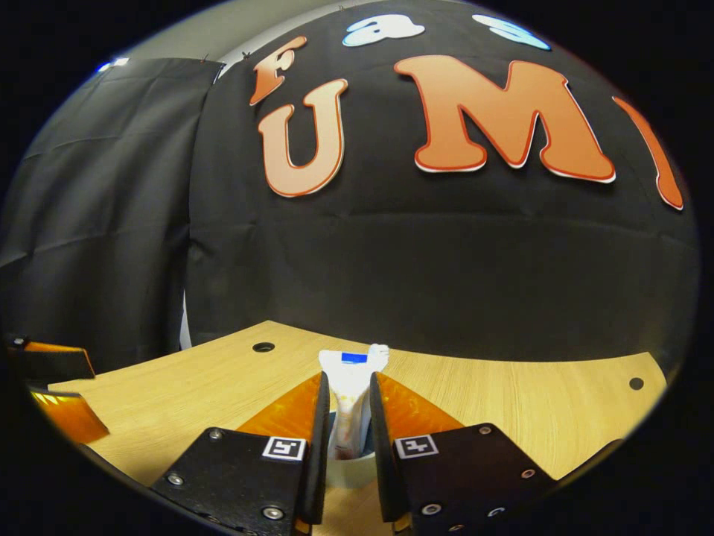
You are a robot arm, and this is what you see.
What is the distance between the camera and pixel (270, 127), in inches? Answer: I'd estimate 19.6 in.
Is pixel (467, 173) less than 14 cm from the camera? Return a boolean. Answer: false
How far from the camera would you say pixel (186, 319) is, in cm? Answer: About 59.9 cm from the camera.
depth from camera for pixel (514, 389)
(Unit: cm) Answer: About 27.0 cm from the camera.
